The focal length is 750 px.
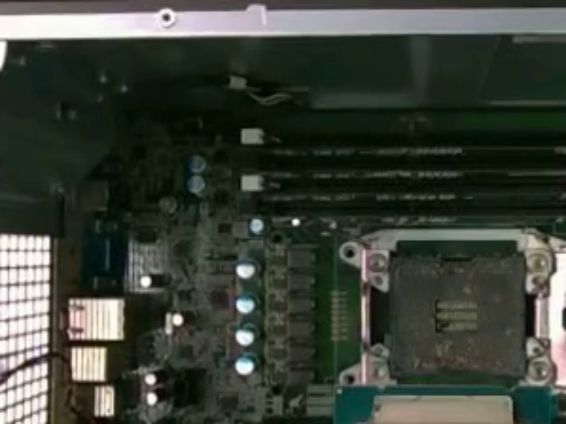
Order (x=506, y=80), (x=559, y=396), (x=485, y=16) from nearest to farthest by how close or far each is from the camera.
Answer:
(x=485, y=16), (x=506, y=80), (x=559, y=396)

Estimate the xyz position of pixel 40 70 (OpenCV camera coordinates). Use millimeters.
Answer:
(-72, -43, 239)

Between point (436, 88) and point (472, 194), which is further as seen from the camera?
point (472, 194)

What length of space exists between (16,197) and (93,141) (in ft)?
0.117

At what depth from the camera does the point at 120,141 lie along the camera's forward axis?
35.2 centimetres

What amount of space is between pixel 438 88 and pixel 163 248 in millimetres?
141

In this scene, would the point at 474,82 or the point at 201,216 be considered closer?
the point at 474,82

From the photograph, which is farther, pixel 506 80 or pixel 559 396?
pixel 559 396

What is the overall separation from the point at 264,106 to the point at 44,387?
14.4cm

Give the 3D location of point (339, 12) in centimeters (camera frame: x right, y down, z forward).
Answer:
(1.4, -5.0, 18.7)

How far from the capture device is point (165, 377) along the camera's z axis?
13.37 inches

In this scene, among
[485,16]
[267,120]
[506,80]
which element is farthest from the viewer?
[267,120]

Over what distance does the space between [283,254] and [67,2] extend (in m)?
0.164

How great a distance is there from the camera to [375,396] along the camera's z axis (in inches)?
6.11

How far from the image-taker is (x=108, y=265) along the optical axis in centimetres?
34.4

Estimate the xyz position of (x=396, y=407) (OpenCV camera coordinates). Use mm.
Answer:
(23, 40, 153)

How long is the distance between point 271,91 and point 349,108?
40mm

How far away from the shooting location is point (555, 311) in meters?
0.308

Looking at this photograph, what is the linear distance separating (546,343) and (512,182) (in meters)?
0.071

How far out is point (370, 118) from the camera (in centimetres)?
33.2

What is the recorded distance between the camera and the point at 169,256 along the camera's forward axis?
1.135 ft

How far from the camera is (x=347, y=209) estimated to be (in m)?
0.332

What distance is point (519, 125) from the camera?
12.56 inches
